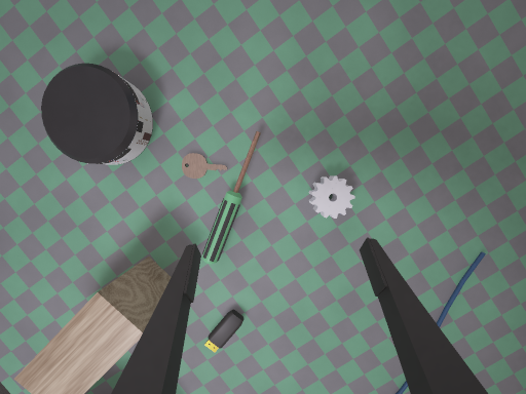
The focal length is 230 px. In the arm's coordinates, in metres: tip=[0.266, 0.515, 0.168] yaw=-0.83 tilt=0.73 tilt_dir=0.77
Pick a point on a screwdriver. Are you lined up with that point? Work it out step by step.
Screwdriver: pixel (227, 213)
Where the gripper would land if lowered vertically: (275, 214)
Error right in the picture ≈ -0.046 m
Error up in the picture ≈ 0.006 m
Picture right, in the arm's axes = (cos(yaw), sin(yaw)) = (cos(-0.83), sin(-0.83)) = (0.675, -0.738)
Picture up, in the arm's axes = (-sin(yaw), cos(yaw)) = (0.738, 0.675)
Move = error right * picture right + error up * picture up = -0.046 * (0.675, -0.738) + 0.006 * (0.738, 0.675) = (-0.027, 0.038) m
Target = tip + move = (0.266, 0.515) + (-0.027, 0.038) = (0.239, 0.553) m
Distance to move = sqrt((-0.027)^2 + 0.038^2) = 0.047 m
Lined up (within 0.02 m)? 0.047 >= 0.02, so no
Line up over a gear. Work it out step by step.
Gear: pixel (337, 198)
Where the gripper would land if lowered vertically: (275, 214)
Error right in the picture ≈ 0.059 m
Error up in the picture ≈ 0.016 m
Picture right, in the arm's axes = (cos(yaw), sin(yaw)) = (cos(-0.83), sin(-0.83)) = (0.675, -0.738)
Picture up, in the arm's axes = (-sin(yaw), cos(yaw)) = (0.738, 0.675)
Move = error right * picture right + error up * picture up = 0.059 * (0.675, -0.738) + 0.016 * (0.738, 0.675) = (0.052, -0.033) m
Target = tip + move = (0.266, 0.515) + (0.052, -0.033) = (0.318, 0.482) m
Distance to move = sqrt(0.052^2 + (-0.033)^2) = 0.062 m
Lined up before the move (within 0.02 m)? 0.062 >= 0.02, so no
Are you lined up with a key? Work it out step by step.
Key: pixel (198, 165)
Where the gripper would land if lowered vertically: (275, 214)
Error right in the picture ≈ -0.075 m
Error up in the picture ≈ 0.053 m
Picture right, in the arm's axes = (cos(yaw), sin(yaw)) = (cos(-0.83), sin(-0.83)) = (0.675, -0.738)
Picture up, in the arm's axes = (-sin(yaw), cos(yaw)) = (0.738, 0.675)
Move = error right * picture right + error up * picture up = -0.075 * (0.675, -0.738) + 0.053 * (0.738, 0.675) = (-0.012, 0.091) m
Target = tip + move = (0.266, 0.515) + (-0.012, 0.091) = (0.254, 0.606) m
Distance to move = sqrt((-0.012)^2 + 0.091^2) = 0.092 m
Lined up (within 0.02 m)? 0.092 >= 0.02, so no
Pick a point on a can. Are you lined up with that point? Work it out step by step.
Can: pixel (96, 115)
Where the gripper would land if lowered vertically: (275, 214)
Error right in the picture ≈ -0.151 m
Error up in the picture ≈ 0.097 m
Picture right, in the arm's axes = (cos(yaw), sin(yaw)) = (cos(-0.83), sin(-0.83)) = (0.675, -0.738)
Picture up, in the arm's axes = (-sin(yaw), cos(yaw)) = (0.738, 0.675)
Move = error right * picture right + error up * picture up = -0.151 * (0.675, -0.738) + 0.097 * (0.738, 0.675) = (-0.030, 0.177) m
Target = tip + move = (0.266, 0.515) + (-0.030, 0.177) = (0.236, 0.692) m
Distance to move = sqrt((-0.030)^2 + 0.177^2) = 0.180 m
Lined up (within 0.02 m)? 0.180 >= 0.02, so no
